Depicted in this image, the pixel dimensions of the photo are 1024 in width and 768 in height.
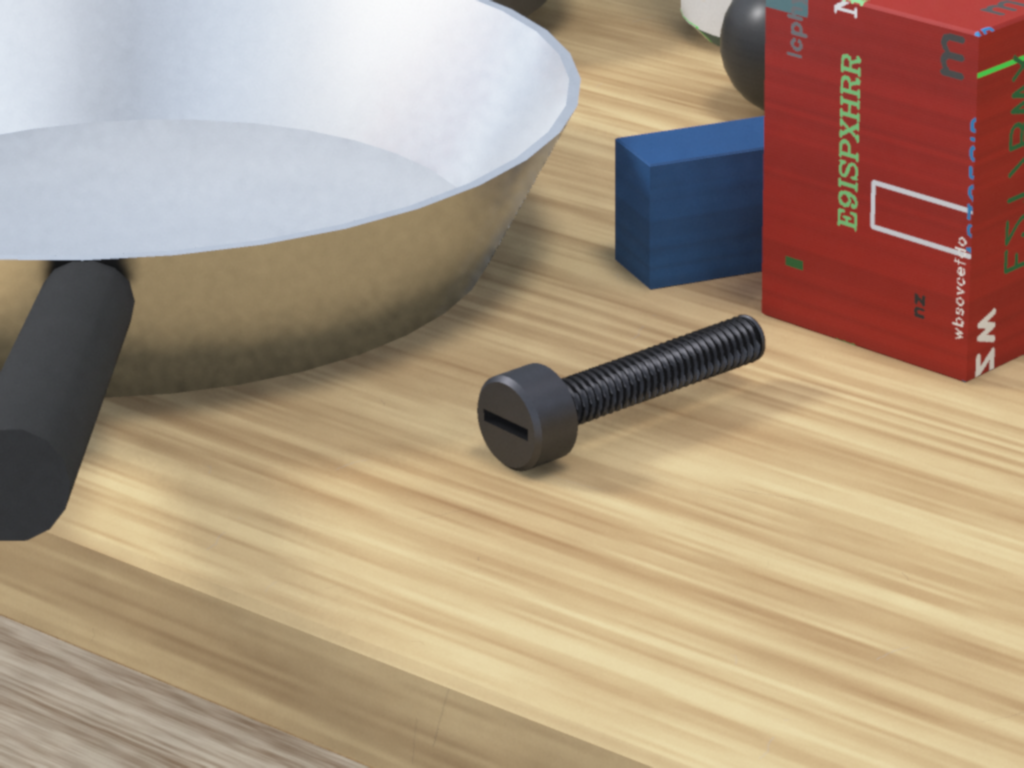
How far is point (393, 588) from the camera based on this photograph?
805 mm

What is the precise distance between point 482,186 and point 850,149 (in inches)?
3.51

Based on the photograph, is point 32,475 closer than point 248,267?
Yes

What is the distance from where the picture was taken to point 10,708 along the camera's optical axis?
2752mm

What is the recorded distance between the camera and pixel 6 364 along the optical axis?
0.774 meters

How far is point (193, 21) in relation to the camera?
107.5 centimetres

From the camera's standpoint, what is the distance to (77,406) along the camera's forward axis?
74.0 centimetres

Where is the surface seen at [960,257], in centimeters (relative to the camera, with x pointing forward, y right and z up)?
(89.0, 10.6, 3.0)

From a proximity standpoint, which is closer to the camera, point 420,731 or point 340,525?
point 420,731

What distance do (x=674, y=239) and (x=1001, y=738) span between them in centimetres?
24.6

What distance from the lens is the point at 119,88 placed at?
3.521ft

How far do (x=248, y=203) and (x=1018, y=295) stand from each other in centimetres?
22.0

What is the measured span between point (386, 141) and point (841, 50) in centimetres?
18.8

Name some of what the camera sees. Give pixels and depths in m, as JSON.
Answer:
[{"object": "block", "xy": [690, 203], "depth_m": 0.954}]

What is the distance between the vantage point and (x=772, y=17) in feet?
2.985

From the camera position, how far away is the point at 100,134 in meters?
1.062

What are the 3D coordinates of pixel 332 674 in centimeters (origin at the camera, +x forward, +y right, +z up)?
(79.0, -3.8, -6.1)
